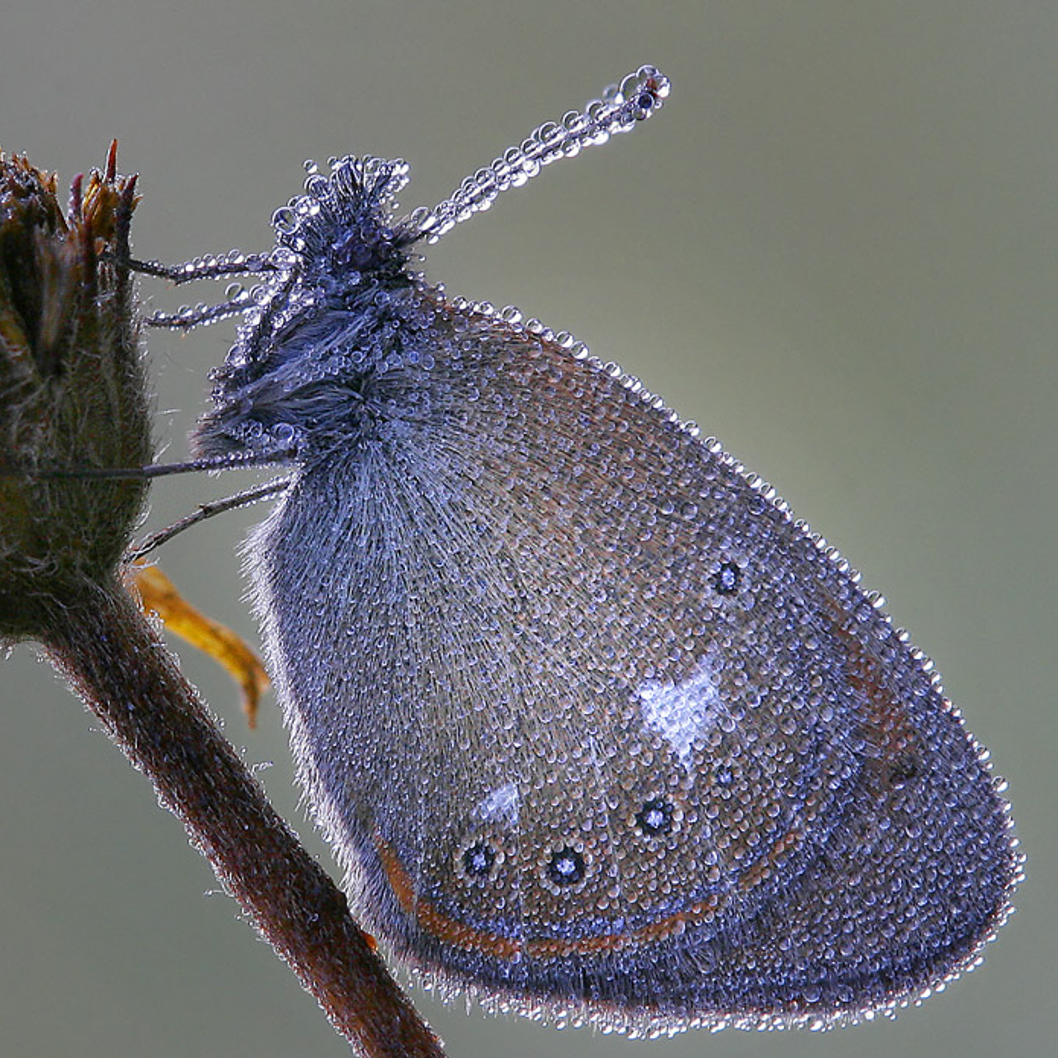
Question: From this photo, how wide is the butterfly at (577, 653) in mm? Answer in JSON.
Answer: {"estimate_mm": 12}

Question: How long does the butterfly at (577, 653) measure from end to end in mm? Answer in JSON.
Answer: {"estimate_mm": 21}

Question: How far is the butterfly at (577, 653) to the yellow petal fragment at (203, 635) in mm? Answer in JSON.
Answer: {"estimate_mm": 10}

